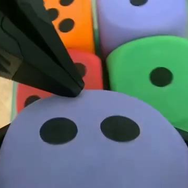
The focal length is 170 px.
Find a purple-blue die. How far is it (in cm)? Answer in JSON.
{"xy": [96, 143], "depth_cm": 6.8}
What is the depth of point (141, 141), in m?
0.07
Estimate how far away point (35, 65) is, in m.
0.08
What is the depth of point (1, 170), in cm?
6.5
